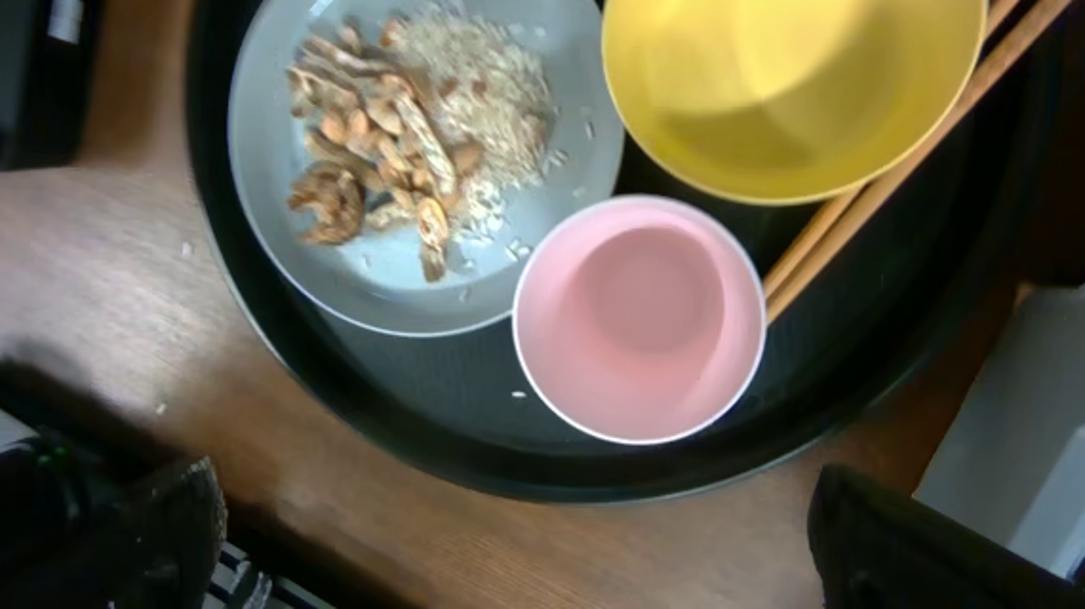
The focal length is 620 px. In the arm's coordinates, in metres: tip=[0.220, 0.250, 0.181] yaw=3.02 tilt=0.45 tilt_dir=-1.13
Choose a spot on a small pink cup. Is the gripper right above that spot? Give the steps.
Small pink cup: pixel (638, 307)
Going straight down, the gripper lands at: (620, 324)
Offset right in the picture ≈ 0.008 m
Offset up in the picture ≈ 0.008 m
Picture right, in the arm's axes = (cos(yaw), sin(yaw)) = (cos(3.02), sin(3.02)) = (-0.993, 0.121)
Picture up, in the arm's axes = (-sin(yaw), cos(yaw)) = (-0.121, -0.993)
Move = offset right × picture right + offset up × picture up = 0.008 × (-0.993, 0.121) + 0.008 × (-0.121, -0.993) = (-0.009, -0.007) m
Goal = tip + move = (0.220, 0.250) + (-0.009, -0.007) = (0.211, 0.243) m
Distance to move = √((-0.009)² + (-0.007)²) = 0.011 m
Lined up (within 0.02 m)? 0.011 < 0.02, so yes
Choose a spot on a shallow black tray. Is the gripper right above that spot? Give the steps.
Shallow black tray: pixel (417, 391)
Going straight down, the gripper lands at: (620, 324)
Offset right in the picture ≈ -0.097 m
Offset up in the picture ≈ -0.037 m
Picture right, in the arm's axes = (cos(yaw), sin(yaw)) = (cos(3.02), sin(3.02)) = (-0.993, 0.121)
Picture up, in the arm's axes = (-sin(yaw), cos(yaw)) = (-0.121, -0.993)
Move = offset right × picture right + offset up × picture up = -0.097 × (-0.993, 0.121) + (-0.037) × (-0.121, -0.993) = (0.101, 0.025) m
Goal = tip + move = (0.220, 0.250) + (0.101, 0.025) = (0.321, 0.275) m
Distance to move = √(0.101² + 0.025²) = 0.104 m
Lined up (within 0.02 m)? 0.104 ≥ 0.02, so no
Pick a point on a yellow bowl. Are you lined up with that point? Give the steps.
Yellow bowl: pixel (794, 29)
Going straight down, the gripper lands at: (620, 324)
Offset right in the picture ≈ 0.068 m
Offset up in the picture ≈ 0.121 m
Picture right, in the arm's axes = (cos(yaw), sin(yaw)) = (cos(3.02), sin(3.02)) = (-0.993, 0.121)
Picture up, in the arm's axes = (-sin(yaw), cos(yaw)) = (-0.121, -0.993)
Move = offset right × picture right + offset up × picture up = 0.068 × (-0.993, 0.121) + 0.121 × (-0.121, -0.993) = (-0.082, -0.112) m
Goal = tip + move = (0.220, 0.250) + (-0.082, -0.112) = (0.138, 0.138) m
Distance to move = √((-0.082)² + (-0.112)²) = 0.139 m
Lined up (within 0.02 m)? 0.139 ≥ 0.02, so no
